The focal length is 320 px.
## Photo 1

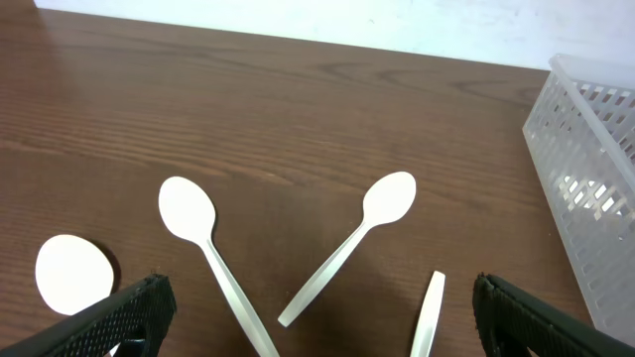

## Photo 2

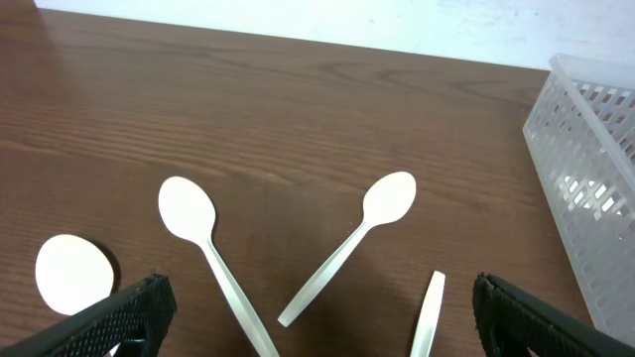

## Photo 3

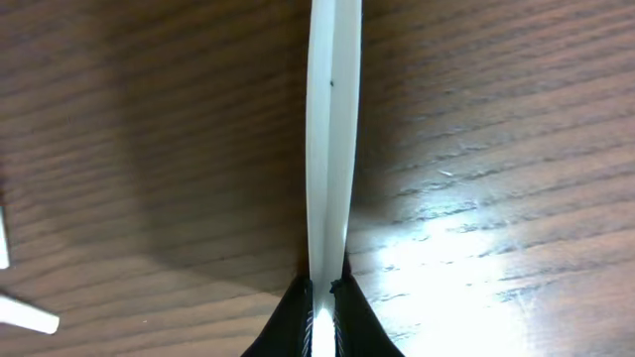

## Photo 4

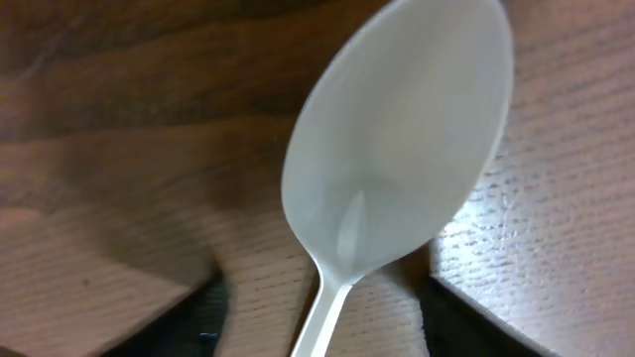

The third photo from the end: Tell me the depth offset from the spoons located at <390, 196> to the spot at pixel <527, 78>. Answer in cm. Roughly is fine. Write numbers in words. Twenty-three centimetres
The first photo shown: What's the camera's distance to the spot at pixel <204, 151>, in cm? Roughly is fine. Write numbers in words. Thirty-two centimetres
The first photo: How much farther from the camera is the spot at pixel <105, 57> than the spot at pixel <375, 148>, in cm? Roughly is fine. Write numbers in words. Ten centimetres
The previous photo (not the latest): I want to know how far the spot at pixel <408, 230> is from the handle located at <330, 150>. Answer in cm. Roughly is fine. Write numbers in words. Three centimetres
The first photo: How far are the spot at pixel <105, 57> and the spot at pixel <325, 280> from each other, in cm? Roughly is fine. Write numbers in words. Forty-five centimetres
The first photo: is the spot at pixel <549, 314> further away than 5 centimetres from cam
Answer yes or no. Yes
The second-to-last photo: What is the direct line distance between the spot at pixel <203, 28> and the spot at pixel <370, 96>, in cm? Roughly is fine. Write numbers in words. Four centimetres
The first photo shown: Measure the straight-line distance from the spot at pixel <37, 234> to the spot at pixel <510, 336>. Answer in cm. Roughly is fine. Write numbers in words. Thirty centimetres
